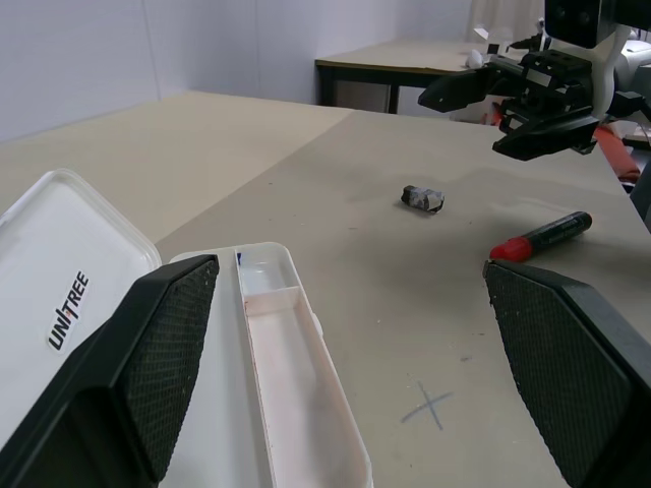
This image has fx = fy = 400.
<question>What depth does the camera see the spot at (185, 383) at? (in inches)</question>
<answer>Roughly 3.1 inches.</answer>
<question>What depth does the camera see the spot at (318, 253) at? (in inches)</question>
<answer>Roughly 11.9 inches.</answer>
<question>What depth does the camera see the spot at (424, 304) at? (in inches)</question>
<answer>Roughly 9.8 inches.</answer>
